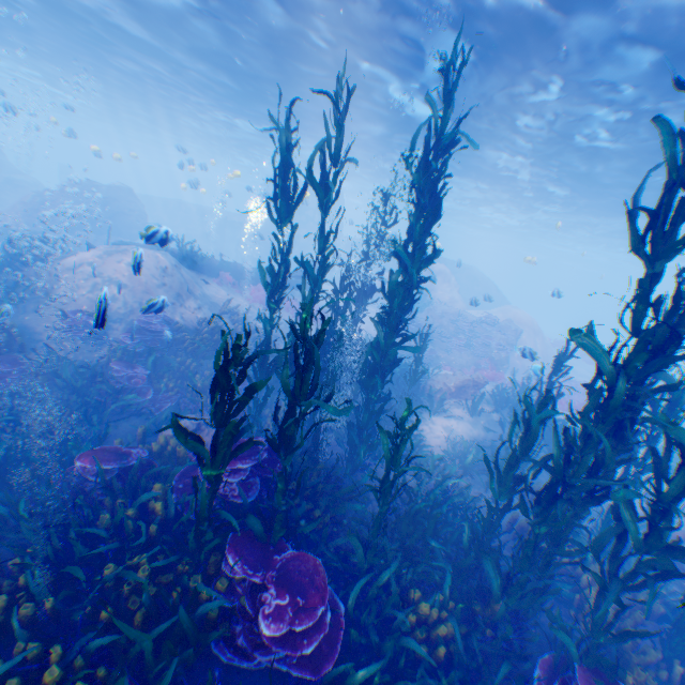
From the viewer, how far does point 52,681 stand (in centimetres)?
328

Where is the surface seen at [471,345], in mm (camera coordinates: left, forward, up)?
(-7920, 21031, -164)

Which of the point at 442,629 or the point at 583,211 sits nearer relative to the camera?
the point at 442,629

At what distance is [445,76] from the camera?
567cm

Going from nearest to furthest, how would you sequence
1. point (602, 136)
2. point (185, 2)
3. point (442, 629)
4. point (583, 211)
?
point (442, 629)
point (185, 2)
point (602, 136)
point (583, 211)

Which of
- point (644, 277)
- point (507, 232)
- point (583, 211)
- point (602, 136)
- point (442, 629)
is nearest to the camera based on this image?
point (644, 277)

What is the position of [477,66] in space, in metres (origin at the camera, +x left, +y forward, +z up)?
(-4.80, 12.13, 9.76)

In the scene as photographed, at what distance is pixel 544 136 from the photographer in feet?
53.5

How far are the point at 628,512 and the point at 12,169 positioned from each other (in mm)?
45312

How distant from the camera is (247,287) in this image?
59.3 ft

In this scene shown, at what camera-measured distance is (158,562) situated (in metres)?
4.20

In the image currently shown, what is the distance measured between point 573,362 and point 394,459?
3106 centimetres

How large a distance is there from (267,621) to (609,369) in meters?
5.22

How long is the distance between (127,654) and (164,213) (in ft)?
138

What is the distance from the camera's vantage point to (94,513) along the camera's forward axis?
5238mm

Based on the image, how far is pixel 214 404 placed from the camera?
13.3 feet

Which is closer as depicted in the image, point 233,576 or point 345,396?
point 233,576

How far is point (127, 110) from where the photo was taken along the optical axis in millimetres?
32375

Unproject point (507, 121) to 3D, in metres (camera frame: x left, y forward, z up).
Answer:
(-7.58, 15.70, 10.13)

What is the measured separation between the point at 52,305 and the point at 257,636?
476 inches

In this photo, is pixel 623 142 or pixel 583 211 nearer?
pixel 623 142

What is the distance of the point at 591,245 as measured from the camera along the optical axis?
4428cm

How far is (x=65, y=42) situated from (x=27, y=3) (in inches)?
152
